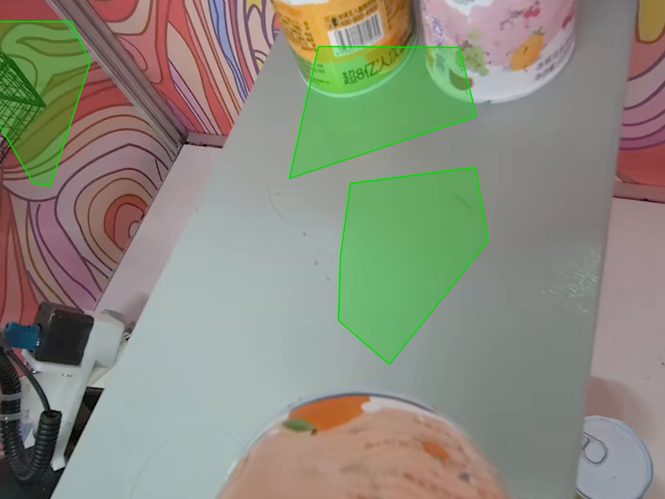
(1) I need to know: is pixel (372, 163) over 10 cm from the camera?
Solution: Yes
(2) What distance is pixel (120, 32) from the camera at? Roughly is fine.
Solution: 72 cm
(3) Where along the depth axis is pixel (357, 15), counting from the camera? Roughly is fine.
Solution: 22 cm
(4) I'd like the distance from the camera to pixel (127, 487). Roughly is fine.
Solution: 19 cm
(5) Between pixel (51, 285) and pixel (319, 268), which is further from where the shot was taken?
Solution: Pixel (51, 285)
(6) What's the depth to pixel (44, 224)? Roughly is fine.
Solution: 70 cm
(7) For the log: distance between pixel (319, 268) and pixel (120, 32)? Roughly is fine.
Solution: 69 cm
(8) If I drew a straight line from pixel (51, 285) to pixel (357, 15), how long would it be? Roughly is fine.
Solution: 72 cm
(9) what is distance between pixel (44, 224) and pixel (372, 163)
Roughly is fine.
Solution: 67 cm
